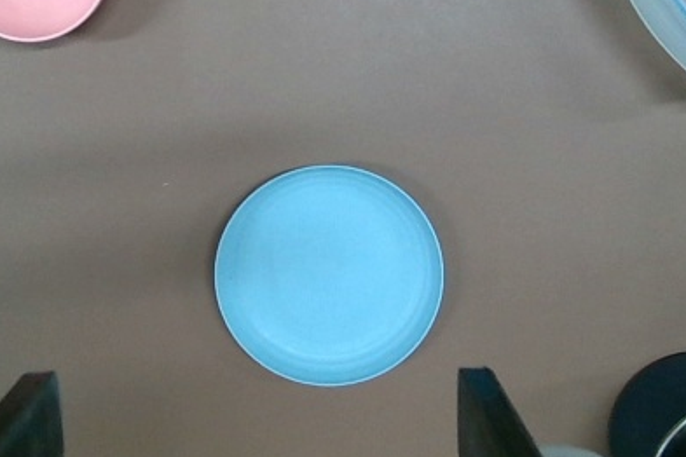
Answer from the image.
Measure the sideways offset of the light blue plate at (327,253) from the jaws. Right by 3 centimetres.
What depth would a depth sensor at the camera report for the light blue plate? 61 centimetres.
